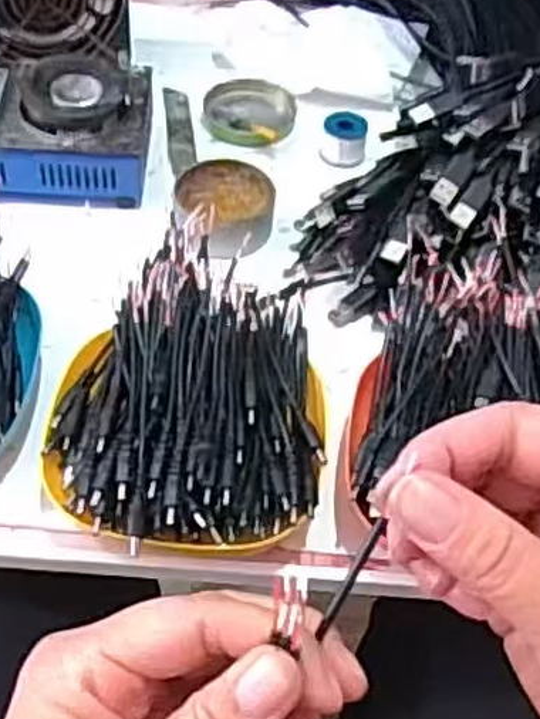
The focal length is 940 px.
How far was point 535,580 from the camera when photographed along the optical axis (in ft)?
0.776

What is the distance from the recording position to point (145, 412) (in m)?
0.446

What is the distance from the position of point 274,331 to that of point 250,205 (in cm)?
12.7

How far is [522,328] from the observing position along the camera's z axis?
0.498 meters

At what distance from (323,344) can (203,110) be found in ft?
0.760

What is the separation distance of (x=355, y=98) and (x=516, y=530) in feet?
1.668

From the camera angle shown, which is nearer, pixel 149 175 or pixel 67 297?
pixel 67 297

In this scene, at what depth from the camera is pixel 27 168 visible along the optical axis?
0.594 metres

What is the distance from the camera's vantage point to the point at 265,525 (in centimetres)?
44.2

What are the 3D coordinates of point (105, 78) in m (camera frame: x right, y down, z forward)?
(-0.106, -0.178, 0.613)

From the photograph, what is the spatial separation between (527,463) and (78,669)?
0.133 meters

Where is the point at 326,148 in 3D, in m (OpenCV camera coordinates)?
(0.038, -0.145, 0.672)

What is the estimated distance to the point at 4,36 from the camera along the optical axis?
687 mm

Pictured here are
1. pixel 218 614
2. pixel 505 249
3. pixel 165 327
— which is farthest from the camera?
pixel 505 249

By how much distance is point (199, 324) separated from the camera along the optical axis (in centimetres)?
48.7

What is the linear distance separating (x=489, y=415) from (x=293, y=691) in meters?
0.091

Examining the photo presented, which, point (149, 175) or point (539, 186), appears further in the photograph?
point (149, 175)

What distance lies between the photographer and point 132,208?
0.620m

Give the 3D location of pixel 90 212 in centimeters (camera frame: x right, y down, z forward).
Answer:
(-11.5, -9.3, 60.2)

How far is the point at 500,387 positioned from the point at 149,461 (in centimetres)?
17.5

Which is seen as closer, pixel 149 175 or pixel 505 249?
pixel 505 249

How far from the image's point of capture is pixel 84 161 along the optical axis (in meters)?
0.600

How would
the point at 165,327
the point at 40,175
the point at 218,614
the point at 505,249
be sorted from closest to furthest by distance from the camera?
the point at 218,614 → the point at 165,327 → the point at 505,249 → the point at 40,175
